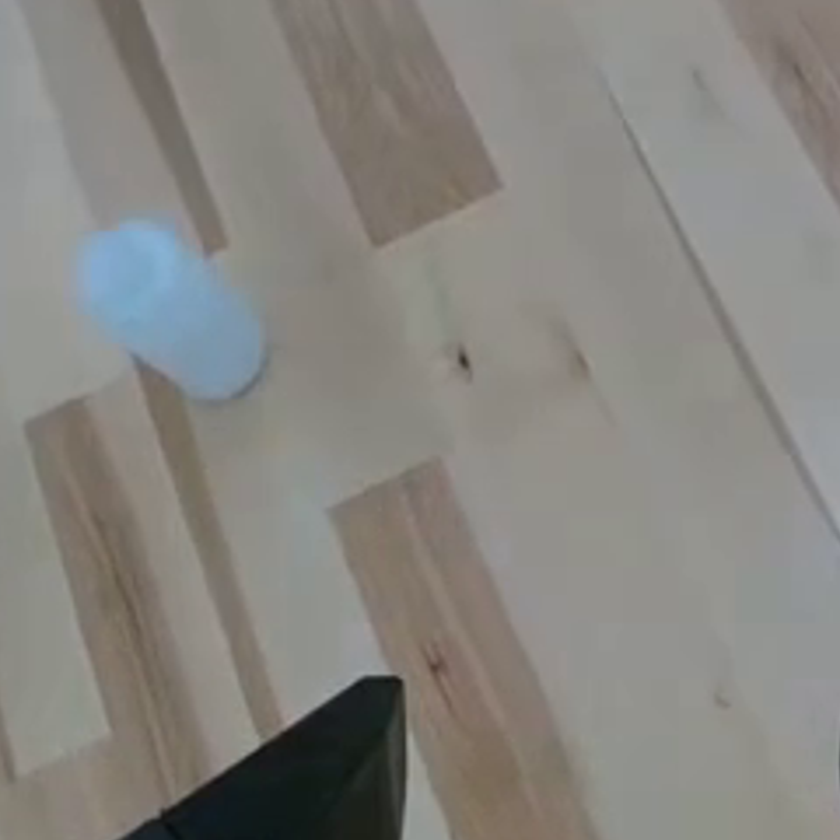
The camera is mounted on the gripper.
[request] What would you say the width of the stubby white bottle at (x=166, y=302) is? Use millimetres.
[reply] 33 mm
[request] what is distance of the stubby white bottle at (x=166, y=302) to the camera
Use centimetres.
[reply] 31.0 cm
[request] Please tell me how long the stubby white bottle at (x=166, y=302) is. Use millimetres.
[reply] 64 mm
